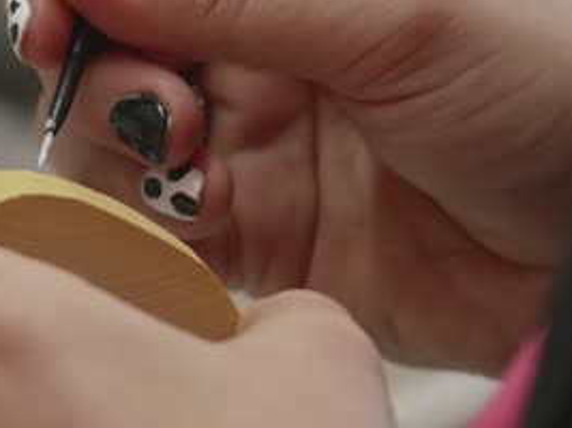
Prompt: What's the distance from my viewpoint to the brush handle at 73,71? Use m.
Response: roughly 0.343 m

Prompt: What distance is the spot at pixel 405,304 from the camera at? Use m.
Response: roughly 0.383 m

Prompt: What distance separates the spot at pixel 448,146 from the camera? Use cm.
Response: roughly 35.1 cm

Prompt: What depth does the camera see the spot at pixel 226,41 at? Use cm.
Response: roughly 33.2 cm

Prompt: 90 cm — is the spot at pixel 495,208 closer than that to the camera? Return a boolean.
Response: true

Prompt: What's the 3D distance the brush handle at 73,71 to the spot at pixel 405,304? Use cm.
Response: roughly 8.2 cm

